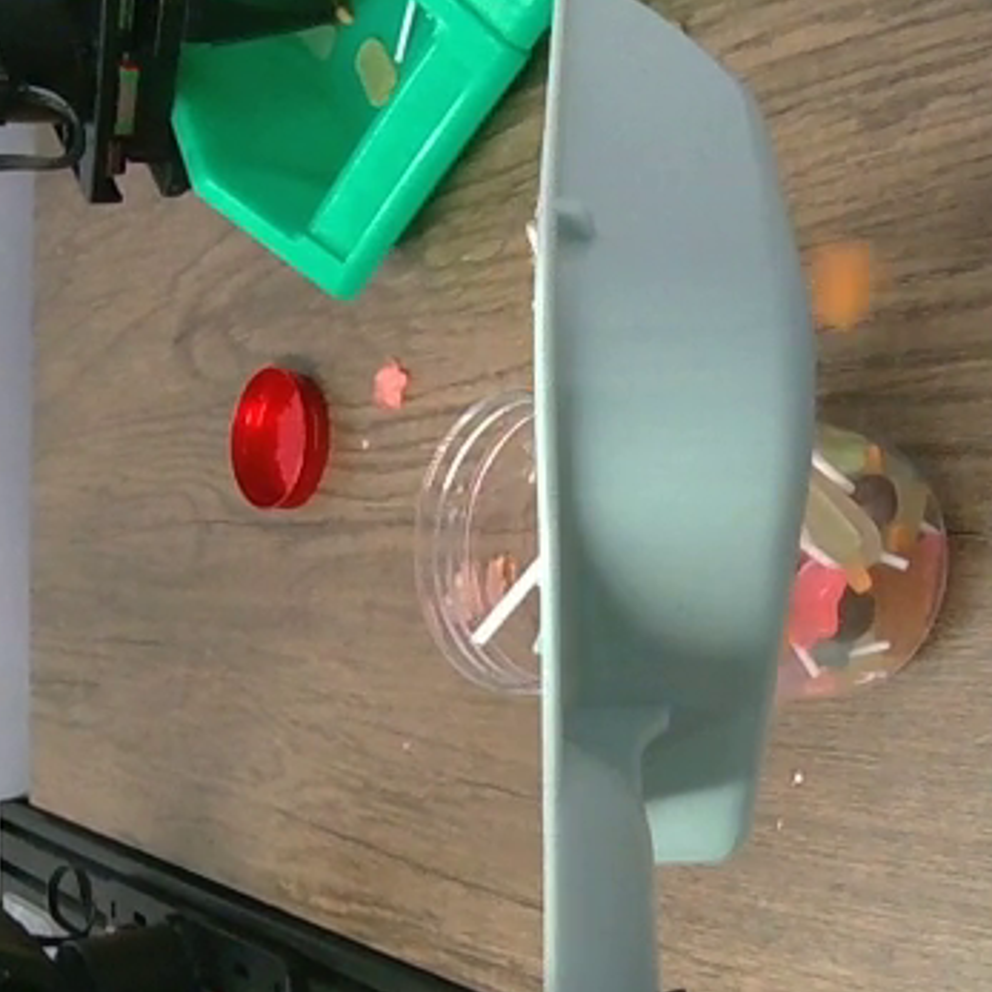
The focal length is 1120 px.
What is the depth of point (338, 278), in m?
0.431
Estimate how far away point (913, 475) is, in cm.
28.4
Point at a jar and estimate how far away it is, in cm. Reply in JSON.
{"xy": [870, 558], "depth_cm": 26.3}
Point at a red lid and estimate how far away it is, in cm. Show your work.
Location: (281, 421)
Edges: (280, 370), (280, 507)
Span in the image = 507 - 370 = 137 px
True span ≈ 6.2 cm
Depth = focal length × true span / span in the image = 1120 × 6.2 / 137 = 50.7 cm
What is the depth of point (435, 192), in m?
0.440
